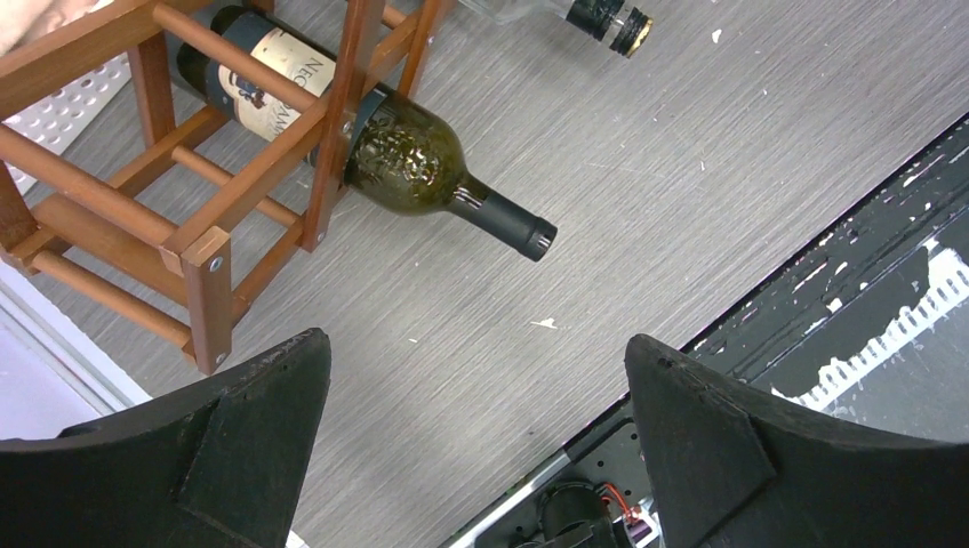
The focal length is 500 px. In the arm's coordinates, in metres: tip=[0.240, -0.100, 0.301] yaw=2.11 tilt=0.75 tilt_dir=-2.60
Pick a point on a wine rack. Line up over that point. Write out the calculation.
Wine rack: at (173, 263)
Where the gripper would land: (484, 258)
Gap right in the picture ≈ -0.127 m
Gap up in the picture ≈ 0.018 m
Picture right, in the arm's axes = (cos(yaw), sin(yaw)) = (cos(2.11), sin(2.11)) = (-0.513, 0.858)
Picture up, in the arm's axes = (-sin(yaw), cos(yaw)) = (-0.858, -0.513)
Move = gap right · picture right + gap up · picture up = -0.127 · (-0.513, 0.858) + 0.018 · (-0.858, -0.513) = (0.050, -0.118) m
New position = tip + move = (0.240, -0.100) + (0.050, -0.118) = (0.290, -0.218) m
Length of the move = √(0.050² + (-0.118)²) = 0.128 m
Lined up to begin with (within 0.02 m)? 0.128 ≥ 0.02, so no
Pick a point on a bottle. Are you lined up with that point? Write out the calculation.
Bottle: at (405, 170)
Where the gripper would land: (484, 258)
Gap right in the picture ≈ -0.049 m
Gap up in the picture ≈ 0.066 m
Picture right, in the arm's axes = (cos(yaw), sin(yaw)) = (cos(2.11), sin(2.11)) = (-0.513, 0.858)
Picture up, in the arm's axes = (-sin(yaw), cos(yaw)) = (-0.858, -0.513)
Move = gap right · picture right + gap up · picture up = -0.049 · (-0.513, 0.858) + 0.066 · (-0.858, -0.513) = (-0.031, -0.076) m
New position = tip + move = (0.240, -0.100) + (-0.031, -0.076) = (0.209, -0.176) m
Length of the move = √((-0.031)² + (-0.076)²) = 0.082 m
Lined up (within 0.02 m)? 0.082 ≥ 0.02, so no
